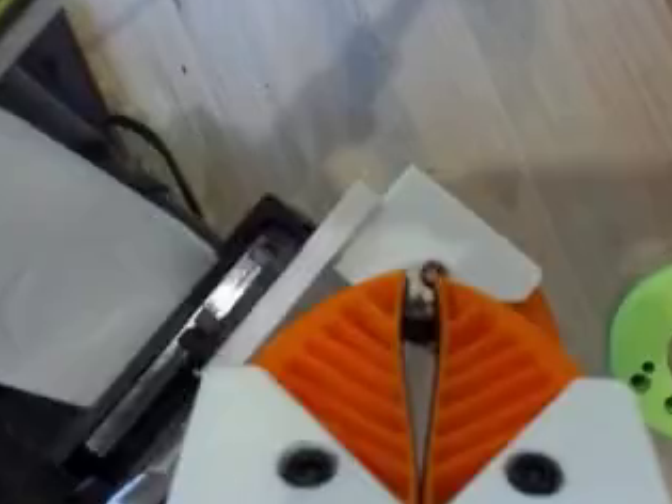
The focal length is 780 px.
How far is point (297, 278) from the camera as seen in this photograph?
22.2 centimetres

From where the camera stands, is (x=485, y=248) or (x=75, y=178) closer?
(x=75, y=178)

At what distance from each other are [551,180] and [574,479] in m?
0.29

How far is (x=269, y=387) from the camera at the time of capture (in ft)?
0.44

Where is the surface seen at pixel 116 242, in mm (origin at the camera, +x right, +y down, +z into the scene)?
(-60, -3, 222)

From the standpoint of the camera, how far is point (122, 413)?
240 millimetres

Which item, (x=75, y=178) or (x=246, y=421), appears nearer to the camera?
(x=246, y=421)

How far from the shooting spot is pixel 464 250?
0.23 metres

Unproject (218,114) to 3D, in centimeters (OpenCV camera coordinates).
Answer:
(-6.2, -7.4, 42.4)

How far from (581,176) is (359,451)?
294 mm

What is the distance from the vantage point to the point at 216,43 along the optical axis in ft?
1.38

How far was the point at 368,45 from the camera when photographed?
402 mm

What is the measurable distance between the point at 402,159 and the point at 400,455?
0.29m

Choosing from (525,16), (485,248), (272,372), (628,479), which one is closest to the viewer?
(628,479)

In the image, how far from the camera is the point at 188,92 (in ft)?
1.40

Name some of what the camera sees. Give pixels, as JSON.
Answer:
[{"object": "small screw", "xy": [427, 282]}]

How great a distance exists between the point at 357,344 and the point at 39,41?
1.168 feet

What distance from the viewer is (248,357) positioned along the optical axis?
0.731 ft
